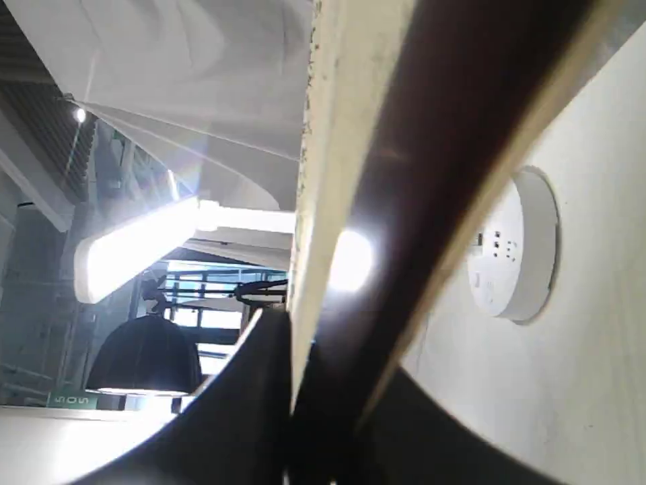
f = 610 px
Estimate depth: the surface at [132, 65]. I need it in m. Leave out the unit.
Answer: 1.79
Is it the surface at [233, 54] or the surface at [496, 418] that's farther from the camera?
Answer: surface at [233, 54]
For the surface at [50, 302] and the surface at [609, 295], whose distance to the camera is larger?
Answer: surface at [50, 302]
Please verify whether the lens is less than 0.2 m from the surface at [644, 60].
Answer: no
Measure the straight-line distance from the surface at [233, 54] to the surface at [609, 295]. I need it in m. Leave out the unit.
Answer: 1.41
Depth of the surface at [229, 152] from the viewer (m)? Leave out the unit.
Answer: 2.30
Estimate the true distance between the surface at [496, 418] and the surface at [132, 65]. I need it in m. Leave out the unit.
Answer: 1.53
